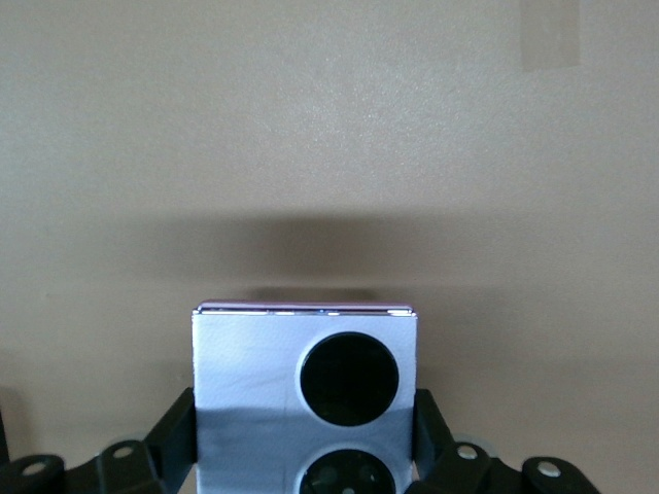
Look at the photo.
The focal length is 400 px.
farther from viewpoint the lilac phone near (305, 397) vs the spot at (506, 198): the spot at (506, 198)
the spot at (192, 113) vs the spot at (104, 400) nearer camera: the spot at (192, 113)
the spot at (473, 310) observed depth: 18.3 centimeters
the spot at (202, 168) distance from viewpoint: 17.6 centimeters
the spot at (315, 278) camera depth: 18.3 centimeters
